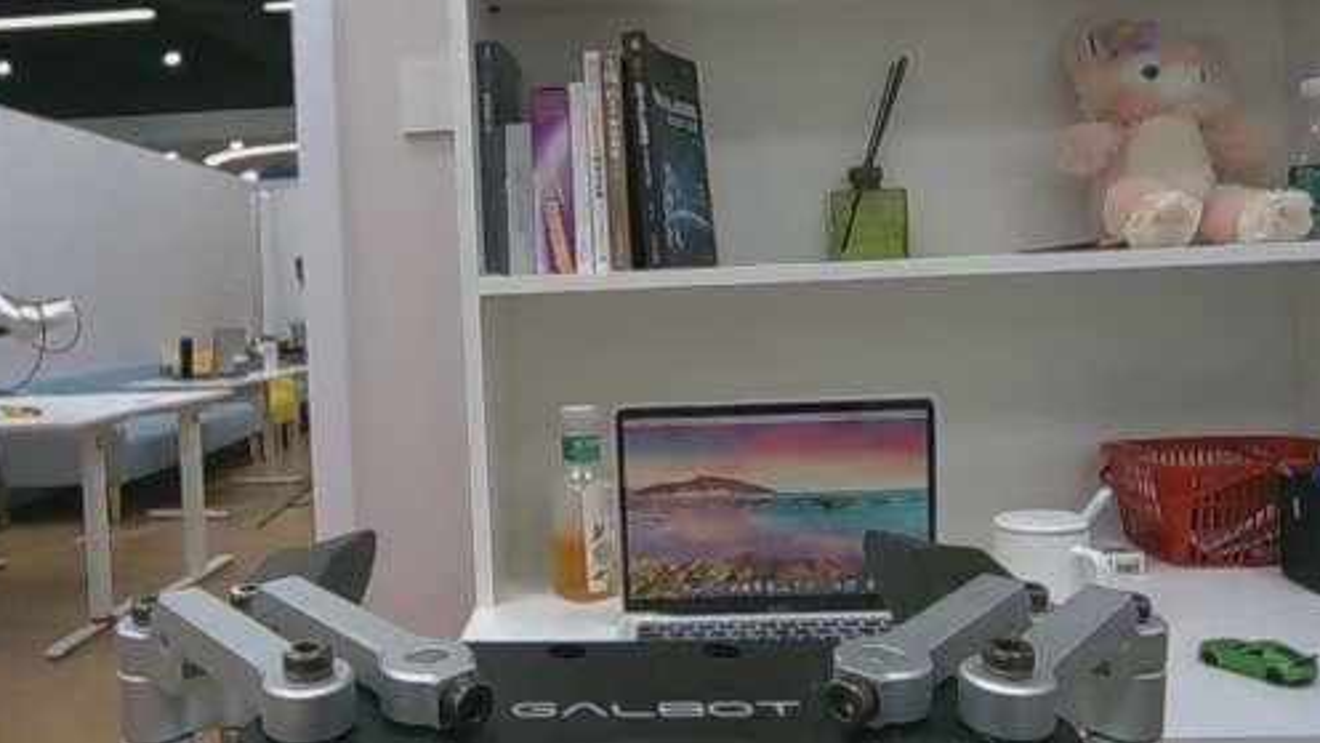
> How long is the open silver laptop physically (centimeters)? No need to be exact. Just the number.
30
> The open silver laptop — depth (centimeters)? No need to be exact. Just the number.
100
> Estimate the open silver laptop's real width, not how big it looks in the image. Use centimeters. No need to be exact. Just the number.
20
